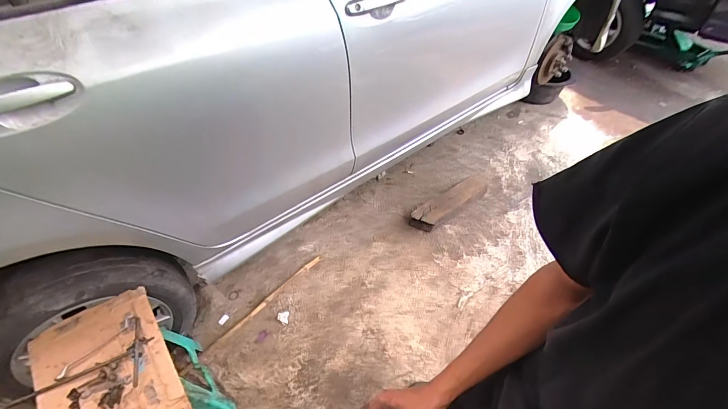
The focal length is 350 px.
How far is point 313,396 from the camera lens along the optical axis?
4.060ft

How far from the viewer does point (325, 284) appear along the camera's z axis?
149.4 centimetres

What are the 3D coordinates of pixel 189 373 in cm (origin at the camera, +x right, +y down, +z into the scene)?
(-64.4, 62.7, 129.1)

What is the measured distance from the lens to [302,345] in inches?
53.14

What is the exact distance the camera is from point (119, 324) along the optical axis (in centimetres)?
93.7

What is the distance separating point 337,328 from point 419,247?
512 mm

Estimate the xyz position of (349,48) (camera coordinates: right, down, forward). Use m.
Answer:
(-0.042, -0.458, 1.020)

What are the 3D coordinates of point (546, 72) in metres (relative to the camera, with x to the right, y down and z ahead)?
(0.995, -0.718, 1.901)

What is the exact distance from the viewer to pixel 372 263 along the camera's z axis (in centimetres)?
155.2

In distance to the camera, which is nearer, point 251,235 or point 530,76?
point 251,235

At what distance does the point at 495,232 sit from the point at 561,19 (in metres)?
1.045

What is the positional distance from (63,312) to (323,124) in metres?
0.900

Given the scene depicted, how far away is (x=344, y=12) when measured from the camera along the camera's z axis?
87.9 centimetres

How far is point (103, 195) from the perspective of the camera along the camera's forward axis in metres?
0.810

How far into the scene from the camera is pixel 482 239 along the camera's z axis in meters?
1.618

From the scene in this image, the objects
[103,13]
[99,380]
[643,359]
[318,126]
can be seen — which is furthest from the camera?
[318,126]

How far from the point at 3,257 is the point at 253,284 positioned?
87.2 centimetres

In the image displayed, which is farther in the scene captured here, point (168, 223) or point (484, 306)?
point (484, 306)

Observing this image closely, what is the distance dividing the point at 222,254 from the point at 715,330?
46.08 inches

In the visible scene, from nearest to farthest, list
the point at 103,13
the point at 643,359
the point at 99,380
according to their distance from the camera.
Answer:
the point at 643,359 → the point at 103,13 → the point at 99,380

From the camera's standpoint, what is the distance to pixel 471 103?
5.066ft

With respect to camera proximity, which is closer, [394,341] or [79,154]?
[79,154]

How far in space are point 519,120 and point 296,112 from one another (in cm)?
155.3
